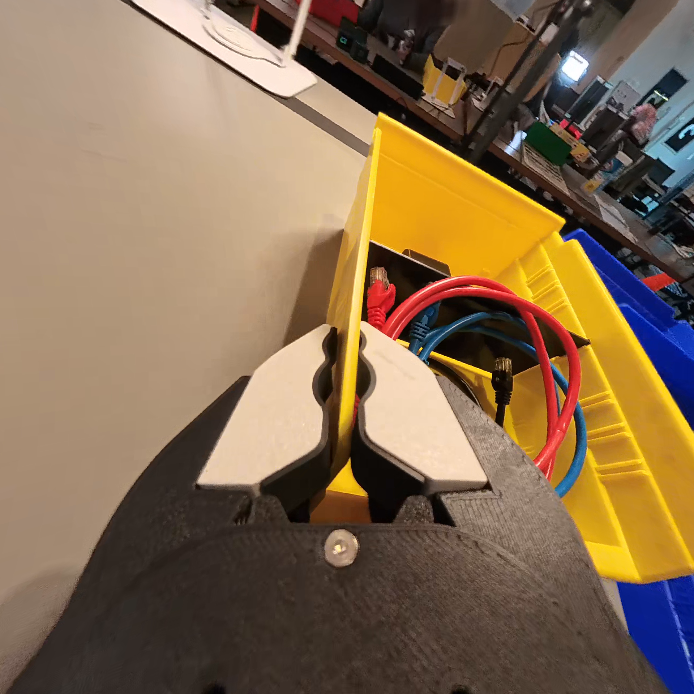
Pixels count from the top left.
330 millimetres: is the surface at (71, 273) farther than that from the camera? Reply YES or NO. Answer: NO.
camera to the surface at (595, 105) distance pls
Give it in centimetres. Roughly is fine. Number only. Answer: 269
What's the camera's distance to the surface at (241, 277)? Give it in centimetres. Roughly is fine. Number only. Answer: 23
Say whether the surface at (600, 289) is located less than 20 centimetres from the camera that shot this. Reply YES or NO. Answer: NO.
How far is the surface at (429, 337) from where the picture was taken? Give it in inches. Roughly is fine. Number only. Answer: 8
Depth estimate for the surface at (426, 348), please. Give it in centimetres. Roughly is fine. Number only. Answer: 20
